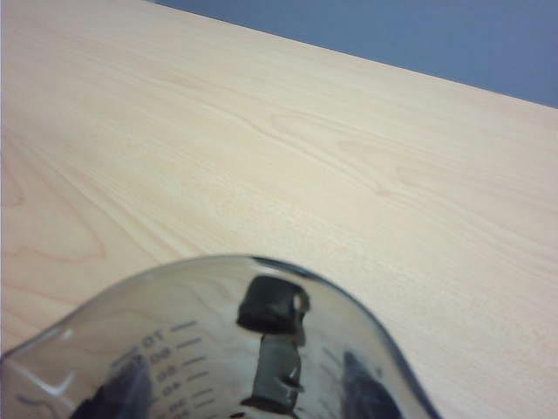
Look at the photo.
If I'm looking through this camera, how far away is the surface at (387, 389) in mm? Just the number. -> 153
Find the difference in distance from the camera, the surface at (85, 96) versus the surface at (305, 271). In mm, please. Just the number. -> 144
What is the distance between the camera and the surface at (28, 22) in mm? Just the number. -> 506
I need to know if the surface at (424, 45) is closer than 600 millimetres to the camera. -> Yes
